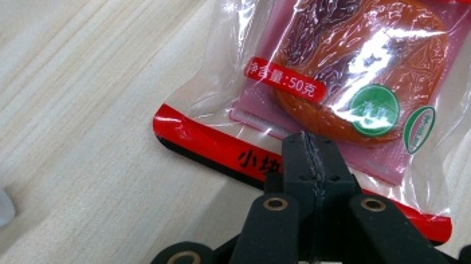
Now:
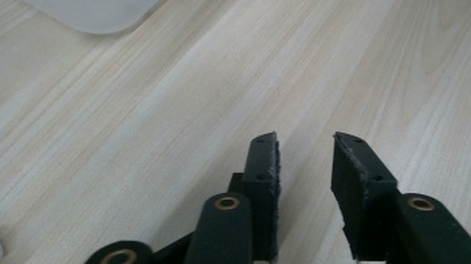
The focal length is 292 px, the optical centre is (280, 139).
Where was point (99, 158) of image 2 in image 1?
[117, 111]
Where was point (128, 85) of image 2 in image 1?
[147, 28]
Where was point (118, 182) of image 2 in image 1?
[139, 139]
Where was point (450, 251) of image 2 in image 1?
on the gripper
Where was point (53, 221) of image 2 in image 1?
[68, 180]
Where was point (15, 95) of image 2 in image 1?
[19, 35]
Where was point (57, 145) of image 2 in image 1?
[69, 94]
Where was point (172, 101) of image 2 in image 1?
[198, 48]
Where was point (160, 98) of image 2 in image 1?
[184, 45]
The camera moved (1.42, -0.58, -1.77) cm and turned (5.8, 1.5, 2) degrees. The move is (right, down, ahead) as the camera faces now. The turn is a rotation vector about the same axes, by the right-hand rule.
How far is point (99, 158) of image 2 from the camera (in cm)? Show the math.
In image 1: (117, 111)
Lens distortion: small
Corrected for the turn = (117, 111) rotated by (-5.8, -1.5, -2) degrees = (107, 146)
Disparity in y = 146 − 158 = -12 px
Pixels from centre = 146 − 139 = 7 px
Depth = (focal length × move down − pixels from centre × move ahead) ÷ disparity = (292 × (-0.58) − 7 × (-1.77)) ÷ (-12) = (-169.36 − (-12.39)) ÷ (-12) = -156.97 ÷ (-12) = 13.1 cm
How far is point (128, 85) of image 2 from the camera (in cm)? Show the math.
In image 1: (147, 28)
Lens distortion: small
Corrected for the turn = (147, 28) rotated by (-5.8, -1.5, -2) degrees = (139, 64)
Disparity in y = 64 − 85 = -21 px
Pixels from centre = 64 − 139 = -75 px
Depth = (focal length × move down − pixels from centre × move ahead) ÷ disparity = (292 × (-0.58) − (-75) × (-1.77)) ÷ (-21) = (-169.36 − 132.75) ÷ (-21) = -302.11 ÷ (-21) = 14.4 cm
